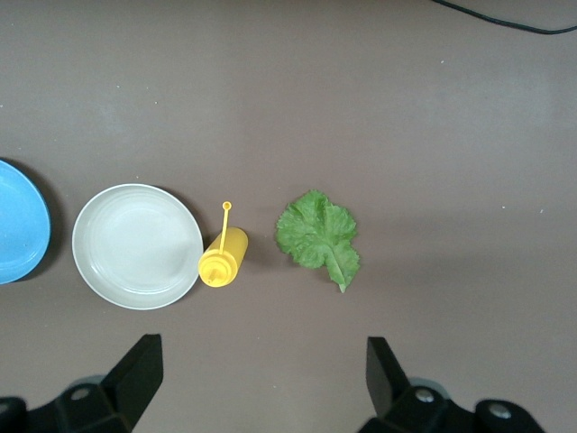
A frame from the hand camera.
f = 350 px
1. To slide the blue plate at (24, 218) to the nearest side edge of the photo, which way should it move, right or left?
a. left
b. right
a
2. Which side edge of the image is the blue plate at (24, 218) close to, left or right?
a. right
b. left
b
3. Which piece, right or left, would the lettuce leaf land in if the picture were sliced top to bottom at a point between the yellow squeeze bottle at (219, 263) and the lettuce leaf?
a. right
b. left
a
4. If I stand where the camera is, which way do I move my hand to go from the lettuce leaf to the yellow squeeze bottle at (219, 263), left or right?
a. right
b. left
b
